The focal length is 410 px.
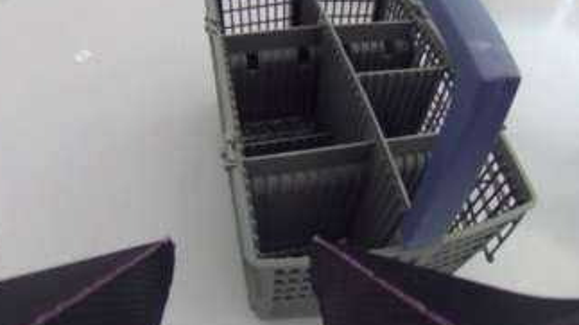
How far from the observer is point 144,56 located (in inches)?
15.80

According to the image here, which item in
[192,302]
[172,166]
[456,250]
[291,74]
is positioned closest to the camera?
[456,250]

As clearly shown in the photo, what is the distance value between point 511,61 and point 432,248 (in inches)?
3.79

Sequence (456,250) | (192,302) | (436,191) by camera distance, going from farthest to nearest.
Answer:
1. (192,302)
2. (456,250)
3. (436,191)

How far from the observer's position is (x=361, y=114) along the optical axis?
0.728 ft

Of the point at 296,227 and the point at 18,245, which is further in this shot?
the point at 18,245

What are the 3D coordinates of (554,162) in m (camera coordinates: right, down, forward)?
(0.269, 0.001, 0.348)

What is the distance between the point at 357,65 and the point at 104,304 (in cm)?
25.2

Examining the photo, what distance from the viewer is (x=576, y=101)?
15.89 inches

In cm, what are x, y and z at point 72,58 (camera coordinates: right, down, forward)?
(-24.1, -11.7, 39.8)

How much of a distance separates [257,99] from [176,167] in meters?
0.091

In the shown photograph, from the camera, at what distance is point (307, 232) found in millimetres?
256

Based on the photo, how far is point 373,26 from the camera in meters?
0.270

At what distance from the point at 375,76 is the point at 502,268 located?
18.4cm

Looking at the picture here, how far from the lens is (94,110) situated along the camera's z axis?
355 millimetres

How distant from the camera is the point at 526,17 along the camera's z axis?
1.642 ft

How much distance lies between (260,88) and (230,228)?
0.343ft

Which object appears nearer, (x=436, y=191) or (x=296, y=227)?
(x=436, y=191)

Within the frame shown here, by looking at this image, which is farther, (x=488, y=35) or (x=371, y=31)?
(x=371, y=31)

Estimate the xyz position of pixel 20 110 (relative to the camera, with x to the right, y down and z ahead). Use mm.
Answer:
(-276, -54, 351)

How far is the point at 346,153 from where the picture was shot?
0.697 ft

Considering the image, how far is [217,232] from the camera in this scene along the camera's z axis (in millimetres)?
293

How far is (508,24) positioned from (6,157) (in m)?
0.623
